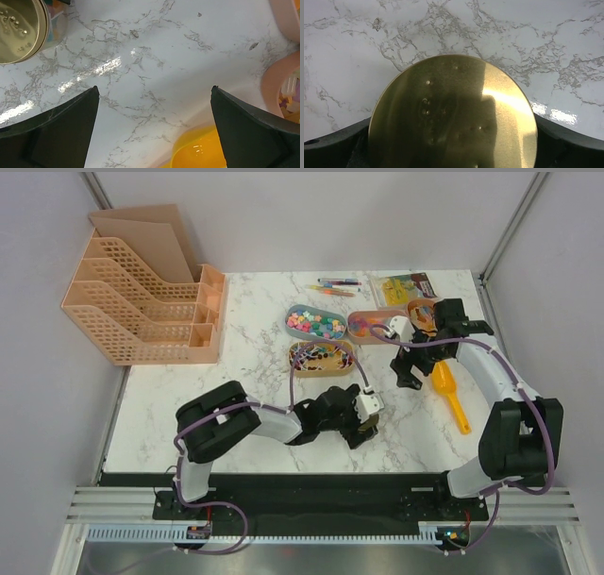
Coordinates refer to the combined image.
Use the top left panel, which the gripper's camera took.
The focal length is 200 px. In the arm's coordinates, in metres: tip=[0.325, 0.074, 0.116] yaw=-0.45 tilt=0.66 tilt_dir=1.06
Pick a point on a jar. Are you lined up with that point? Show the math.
Jar: at (18, 29)
Spot straight below the gripper: (151, 66)
Error right in the picture ≈ -0.119 m
Error up in the picture ≈ 0.048 m
Picture right, in the arm's axes = (cos(yaw), sin(yaw)) = (cos(-0.45), sin(-0.45)) = (0.900, -0.435)
Picture up, in the arm's axes = (-sin(yaw), cos(yaw)) = (0.435, 0.900)
Move = error right × picture right + error up × picture up = -0.119 × (0.900, -0.435) + 0.048 × (0.435, 0.900) = (-0.086, 0.095) m
Target = tip + move = (0.325, 0.074) + (-0.086, 0.095) = (0.239, 0.169) m
Distance to move = √((-0.086)² + 0.095²) = 0.128 m
Lined up (within 0.02 m)? 0.128 ≥ 0.02, so no
